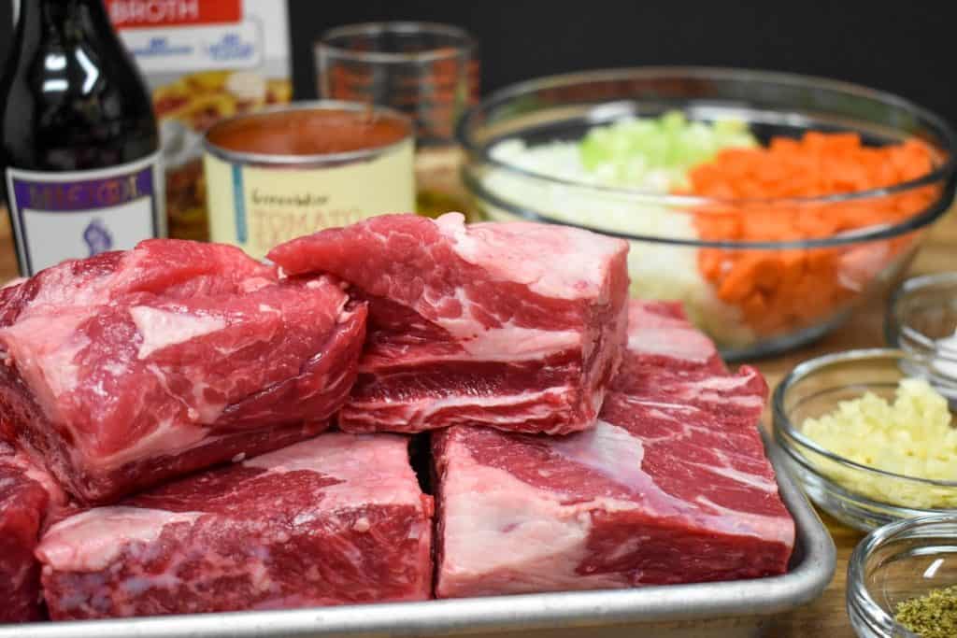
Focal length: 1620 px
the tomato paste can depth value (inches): 20.3
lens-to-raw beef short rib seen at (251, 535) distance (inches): 15.5
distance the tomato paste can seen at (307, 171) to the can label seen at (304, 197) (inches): 0.4
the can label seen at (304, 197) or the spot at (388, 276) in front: spot at (388, 276)
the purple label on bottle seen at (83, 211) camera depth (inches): 20.0
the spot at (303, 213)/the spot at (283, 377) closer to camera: spot at (283, 377)
